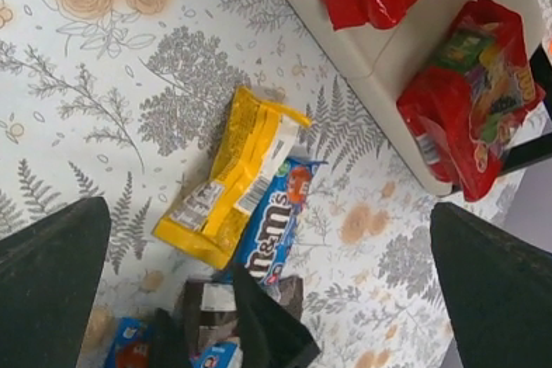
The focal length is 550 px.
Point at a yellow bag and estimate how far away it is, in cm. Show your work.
Location: (204, 224)
Endpoints: (186, 253), (275, 103)
Span in the image = sqrt((275 - 186)**2 + (253 - 103)**2) = 174 px
Real span ~ 13.1 cm
Distance = focal length * real span / span in the image = 550 * 13.1 / 174 = 41.4 cm
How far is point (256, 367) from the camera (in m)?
0.32
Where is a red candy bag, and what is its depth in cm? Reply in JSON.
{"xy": [462, 107], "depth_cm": 47.1}
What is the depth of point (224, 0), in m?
0.38
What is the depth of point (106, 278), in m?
0.39
